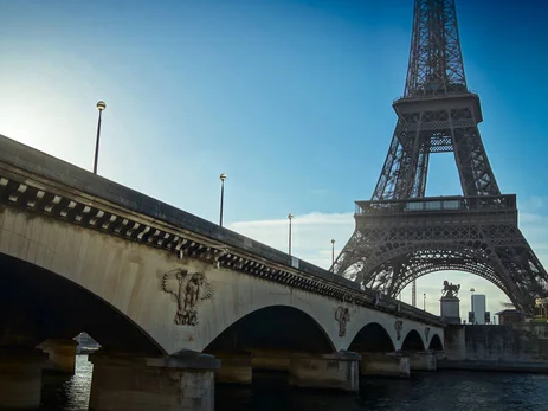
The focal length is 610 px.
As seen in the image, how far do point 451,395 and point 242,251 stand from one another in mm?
24803

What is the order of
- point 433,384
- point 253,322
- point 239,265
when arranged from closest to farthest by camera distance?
point 239,265 → point 253,322 → point 433,384

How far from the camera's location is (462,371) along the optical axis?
233 ft

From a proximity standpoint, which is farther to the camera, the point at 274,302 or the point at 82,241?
the point at 274,302

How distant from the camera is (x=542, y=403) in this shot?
3859cm

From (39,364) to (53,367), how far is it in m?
24.3

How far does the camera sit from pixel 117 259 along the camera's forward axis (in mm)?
18616

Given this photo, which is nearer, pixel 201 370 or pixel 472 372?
pixel 201 370

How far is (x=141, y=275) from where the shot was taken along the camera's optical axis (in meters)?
19.6

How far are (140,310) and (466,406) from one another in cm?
2424

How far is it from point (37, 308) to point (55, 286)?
6445mm

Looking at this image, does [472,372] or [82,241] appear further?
[472,372]

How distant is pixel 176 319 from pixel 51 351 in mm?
34047

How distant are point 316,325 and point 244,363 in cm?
1038

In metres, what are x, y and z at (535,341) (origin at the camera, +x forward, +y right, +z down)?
(78.90, 34.04, 17.72)

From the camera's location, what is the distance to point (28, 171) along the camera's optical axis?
14714mm

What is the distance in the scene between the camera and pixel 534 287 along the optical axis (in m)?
75.8

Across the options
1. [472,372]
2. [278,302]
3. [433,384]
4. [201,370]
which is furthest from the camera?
[472,372]

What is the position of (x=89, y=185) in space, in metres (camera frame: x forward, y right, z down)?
(17.31, -5.29, -0.58)

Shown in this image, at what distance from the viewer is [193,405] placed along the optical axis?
2087 centimetres

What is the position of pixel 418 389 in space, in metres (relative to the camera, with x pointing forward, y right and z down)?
(46.45, 11.06, 14.06)

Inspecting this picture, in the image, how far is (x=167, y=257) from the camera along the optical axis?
21.1 meters

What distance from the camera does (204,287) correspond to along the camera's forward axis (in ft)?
74.5
